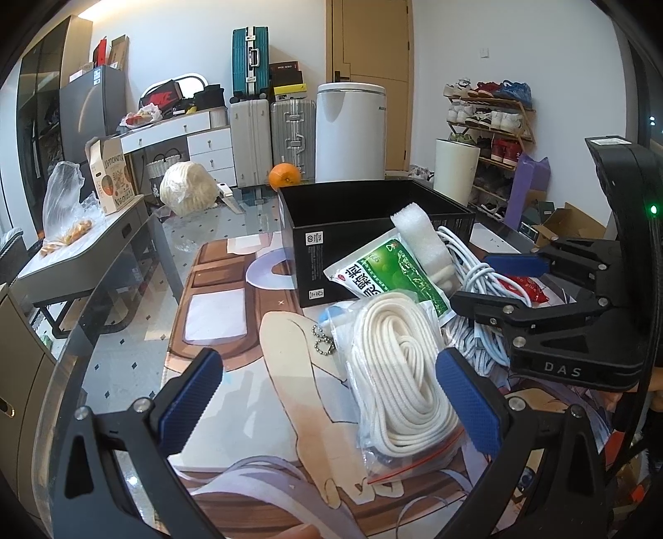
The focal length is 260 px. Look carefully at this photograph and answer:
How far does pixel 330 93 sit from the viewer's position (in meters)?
0.360

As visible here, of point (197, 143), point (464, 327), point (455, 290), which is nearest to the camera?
point (464, 327)

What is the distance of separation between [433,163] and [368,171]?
2.161 m

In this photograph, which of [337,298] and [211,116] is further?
[211,116]

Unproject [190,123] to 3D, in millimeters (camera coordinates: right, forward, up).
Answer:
(-1022, 1411, 1110)

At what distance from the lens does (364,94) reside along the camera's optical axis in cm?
35.8

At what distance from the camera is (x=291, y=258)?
22.3 centimetres

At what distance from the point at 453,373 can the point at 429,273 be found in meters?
0.102

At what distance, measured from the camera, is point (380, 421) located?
4.09 inches

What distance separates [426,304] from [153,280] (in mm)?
293

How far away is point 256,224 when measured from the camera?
367mm

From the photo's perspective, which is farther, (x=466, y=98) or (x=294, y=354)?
(x=466, y=98)

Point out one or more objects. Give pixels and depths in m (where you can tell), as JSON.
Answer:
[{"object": "black open box", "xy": [373, 224], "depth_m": 0.191}, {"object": "green packet", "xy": [394, 270], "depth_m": 0.181}, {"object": "bagged yarn ball", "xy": [187, 187], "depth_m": 0.383}, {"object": "bagged white rope coil", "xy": [398, 373]}, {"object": "printed mat", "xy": [232, 332], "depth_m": 0.193}]

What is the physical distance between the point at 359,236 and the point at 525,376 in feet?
0.490

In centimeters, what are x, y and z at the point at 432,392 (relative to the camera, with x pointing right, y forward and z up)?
(5.6, 12.1, -6.4)

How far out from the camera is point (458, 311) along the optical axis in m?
0.158

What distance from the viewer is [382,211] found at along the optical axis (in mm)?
316

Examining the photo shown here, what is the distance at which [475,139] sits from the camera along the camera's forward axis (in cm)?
146.5
